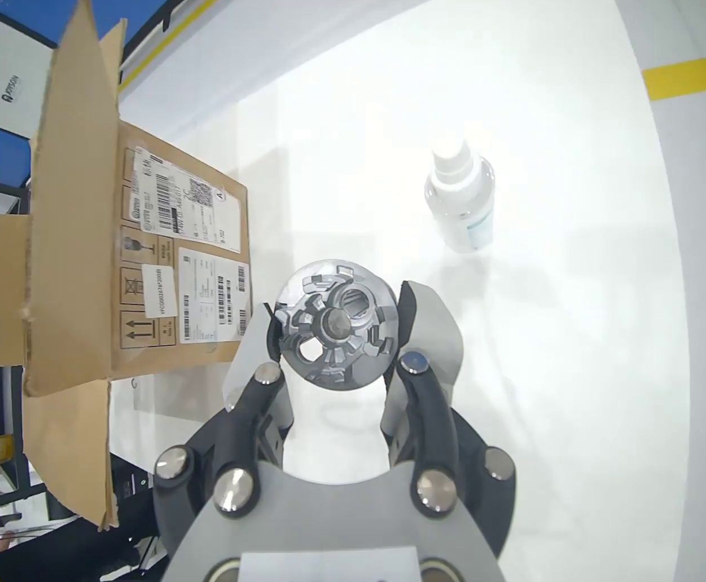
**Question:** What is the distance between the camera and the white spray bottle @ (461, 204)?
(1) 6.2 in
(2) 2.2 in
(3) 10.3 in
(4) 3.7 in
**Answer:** 1

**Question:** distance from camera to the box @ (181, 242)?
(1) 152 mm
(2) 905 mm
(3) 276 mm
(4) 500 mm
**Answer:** 3

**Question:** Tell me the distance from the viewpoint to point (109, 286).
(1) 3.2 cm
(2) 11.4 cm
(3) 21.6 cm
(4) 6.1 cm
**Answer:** 3

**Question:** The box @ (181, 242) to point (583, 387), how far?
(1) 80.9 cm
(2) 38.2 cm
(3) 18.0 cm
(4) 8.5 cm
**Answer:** 2

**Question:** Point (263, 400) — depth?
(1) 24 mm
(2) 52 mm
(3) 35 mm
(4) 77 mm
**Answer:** 4

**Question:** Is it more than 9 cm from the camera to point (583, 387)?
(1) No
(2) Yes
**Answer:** 2

